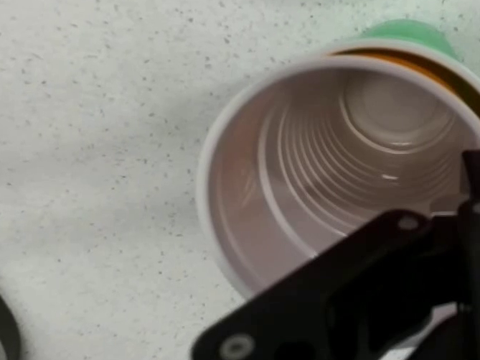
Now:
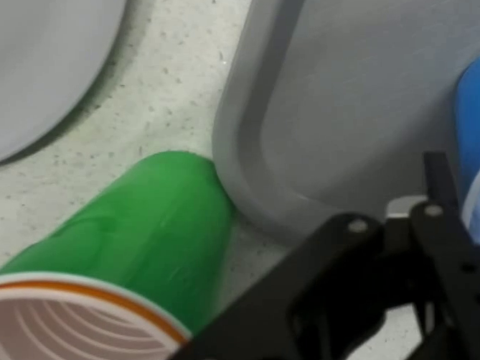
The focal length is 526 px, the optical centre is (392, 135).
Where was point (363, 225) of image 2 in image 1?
on the gripper
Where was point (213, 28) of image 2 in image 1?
out of view
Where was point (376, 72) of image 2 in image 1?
out of view
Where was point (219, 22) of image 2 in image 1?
out of view
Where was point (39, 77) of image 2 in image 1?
out of view
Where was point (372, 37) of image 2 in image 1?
out of view
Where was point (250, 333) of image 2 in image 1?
on the gripper
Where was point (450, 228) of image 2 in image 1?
on the gripper
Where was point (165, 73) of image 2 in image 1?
out of view
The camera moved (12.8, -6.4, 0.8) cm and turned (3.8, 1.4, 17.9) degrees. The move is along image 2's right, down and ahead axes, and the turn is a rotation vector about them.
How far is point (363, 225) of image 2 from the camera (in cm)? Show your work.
Match in image 1: it moves with the camera, so can't triangulate
Depth by eye ≈ 11.9 cm
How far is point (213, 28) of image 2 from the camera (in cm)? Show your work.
Match in image 1: out of view, so can't triangulate
Depth by eye ≈ 24.6 cm
